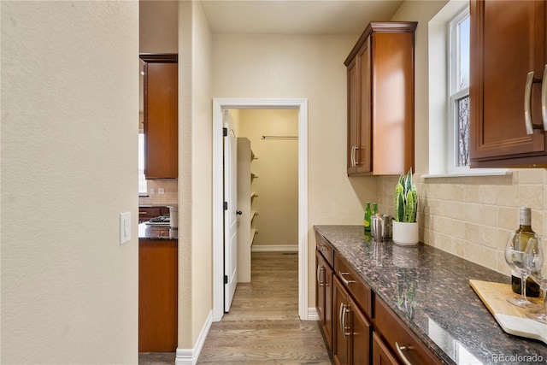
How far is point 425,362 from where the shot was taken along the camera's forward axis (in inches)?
31.1

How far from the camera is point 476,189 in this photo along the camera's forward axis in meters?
1.42

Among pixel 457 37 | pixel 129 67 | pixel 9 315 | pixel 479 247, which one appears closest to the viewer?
pixel 9 315

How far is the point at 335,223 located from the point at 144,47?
238 centimetres

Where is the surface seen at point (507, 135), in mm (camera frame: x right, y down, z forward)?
(782, -157, 904)

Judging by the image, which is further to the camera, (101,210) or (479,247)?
(479,247)

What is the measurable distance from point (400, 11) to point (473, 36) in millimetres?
1498

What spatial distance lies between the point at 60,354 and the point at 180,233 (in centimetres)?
131

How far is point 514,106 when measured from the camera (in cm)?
88

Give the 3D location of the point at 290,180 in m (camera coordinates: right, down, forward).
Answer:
(0.32, -0.03, 5.14)

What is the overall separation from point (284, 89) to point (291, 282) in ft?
7.90

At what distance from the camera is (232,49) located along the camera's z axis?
2.64 m

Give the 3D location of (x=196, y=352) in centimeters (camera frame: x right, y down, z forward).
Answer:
(-58, 128, 203)

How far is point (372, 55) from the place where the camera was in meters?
2.01

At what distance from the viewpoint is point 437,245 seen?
1728mm

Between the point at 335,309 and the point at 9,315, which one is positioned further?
the point at 335,309

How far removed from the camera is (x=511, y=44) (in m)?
0.88

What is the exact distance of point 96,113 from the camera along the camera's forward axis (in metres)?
0.84

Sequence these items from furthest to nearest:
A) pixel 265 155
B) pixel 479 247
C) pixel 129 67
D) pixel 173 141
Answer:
pixel 265 155 → pixel 173 141 → pixel 479 247 → pixel 129 67

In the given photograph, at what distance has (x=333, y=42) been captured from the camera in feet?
8.71

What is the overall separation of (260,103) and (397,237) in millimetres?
1692

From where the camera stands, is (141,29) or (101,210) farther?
(141,29)

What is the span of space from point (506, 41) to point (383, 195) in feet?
5.77
